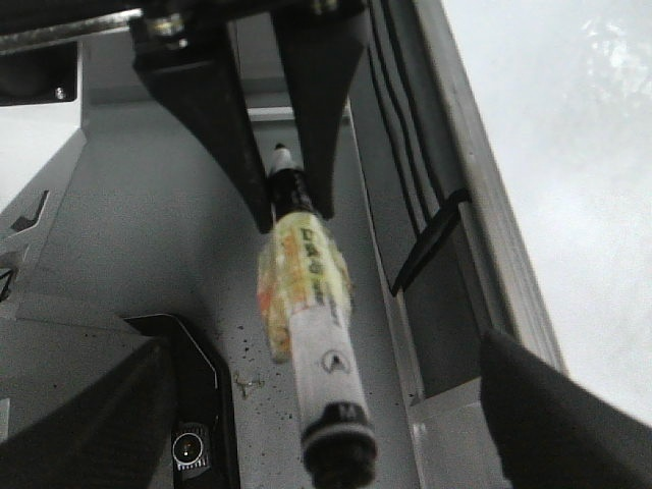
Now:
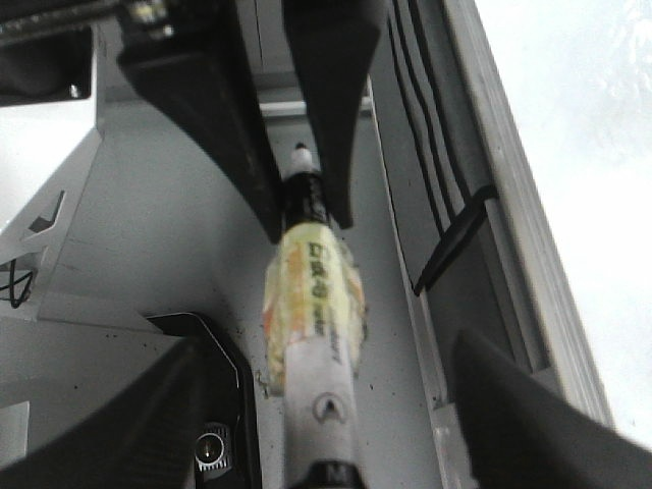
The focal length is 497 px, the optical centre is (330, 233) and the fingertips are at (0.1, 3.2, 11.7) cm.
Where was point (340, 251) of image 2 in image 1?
[327, 236]
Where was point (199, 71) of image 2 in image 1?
[208, 77]
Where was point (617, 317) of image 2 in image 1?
[580, 308]
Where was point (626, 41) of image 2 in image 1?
[583, 58]
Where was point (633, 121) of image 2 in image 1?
[591, 130]
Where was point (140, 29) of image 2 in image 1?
[158, 40]
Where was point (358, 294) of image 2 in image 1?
[345, 274]
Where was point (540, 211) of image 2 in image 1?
[509, 212]
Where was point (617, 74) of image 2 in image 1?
[577, 87]
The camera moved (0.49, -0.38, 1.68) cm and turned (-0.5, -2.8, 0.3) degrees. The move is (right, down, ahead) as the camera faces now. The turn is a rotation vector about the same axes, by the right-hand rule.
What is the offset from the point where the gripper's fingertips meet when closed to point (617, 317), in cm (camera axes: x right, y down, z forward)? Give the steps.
In image 1: (580, 308)
Lens distortion: small
Corrected for the turn = (580, 308) rotated by (0.5, 2.8, -0.3) degrees = (611, 304)
Shift in y = 304 - 317 = -13 px
Pixels from centre = 304 - 233 = 71 px
Depth = (focal length * move down - pixels from centre * move ahead) / shift = (497 * (-0.38) - 71 * 1.68) / (-13) = (-188.86 - 119.28) / (-13) = -308.14 / (-13) = 23.7 cm
Right of the camera ~ 13.5 cm
Down from the camera ~ 3.9 cm
From the fingertips = (right, down, depth) - fingertips = (13.5, 3.9, 23.7) - (0.1, 3.2, 11.7) = (13.4, 0.7, 12.0) cm
Is that point where the fingertips would close? no
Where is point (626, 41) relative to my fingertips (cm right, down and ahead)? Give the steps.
In image 1: (583, 58)
Lens distortion: small, but the point shifts too little to triangulate reliably
Estimated depth ~ 25.7 cm
Right of the camera ~ 15.1 cm
Down from the camera ~ -9.8 cm
From the fingertips = (right, down, depth) - fingertips = (15.1, -9.8, 25.7) - (0.1, 3.2, 11.7) = (15.0, -13.0, 14.0) cm
Is that point where the fingertips would close? no
